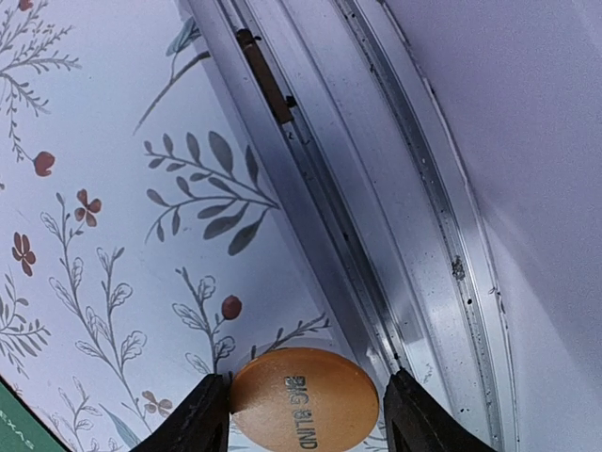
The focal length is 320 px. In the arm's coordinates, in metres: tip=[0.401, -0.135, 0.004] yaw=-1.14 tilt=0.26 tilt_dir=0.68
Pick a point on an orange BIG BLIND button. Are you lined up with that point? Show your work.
Orange BIG BLIND button: at (297, 399)
Spot straight below the gripper: (306, 388)
Gap right in the image ≈ -0.002 m
Gap up in the image ≈ 0.003 m
Image right, in the arm's axes = (cos(yaw), sin(yaw)) = (cos(-1.14), sin(-1.14)) = (0.418, -0.909)
Image up, in the arm's axes = (-sin(yaw), cos(yaw)) = (0.909, 0.418)
Move = gap right × image right + gap up × image up = -0.002 × (0.418, -0.909) + 0.003 × (0.909, 0.418) = (0.002, 0.003) m
New position = tip + move = (0.401, -0.135) + (0.002, 0.003) = (0.403, -0.132) m
Distance to move = √(0.002² + 0.003²) = 0.004 m
Lined up (within 0.02 m)? 0.004 < 0.02, so yes
